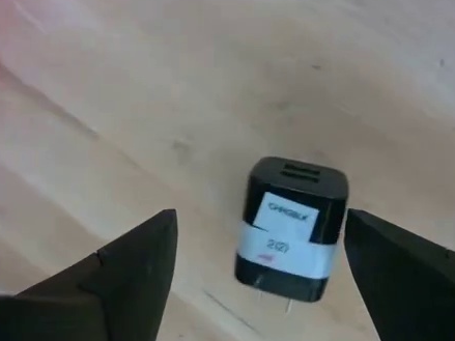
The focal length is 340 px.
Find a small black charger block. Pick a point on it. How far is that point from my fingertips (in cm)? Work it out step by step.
Where the fingertips would meet: at (268, 226), depth ≈ 10.9 cm
Small black charger block: at (291, 230), depth ≈ 10.3 cm
Forward = object depth − fingertip depth = 10.3 − 10.9 = -0.6 cm
Right of the fingertips ≈ 0.7 cm
Down from the fingertips ≈ 0.0 cm
Total distance = √(forward² + right² + down²) = √((-0.6)² + 0.7² + 0.0²) = 0.9 cm
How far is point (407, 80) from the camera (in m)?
0.113
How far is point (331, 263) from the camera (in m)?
0.107
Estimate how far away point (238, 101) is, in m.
0.130
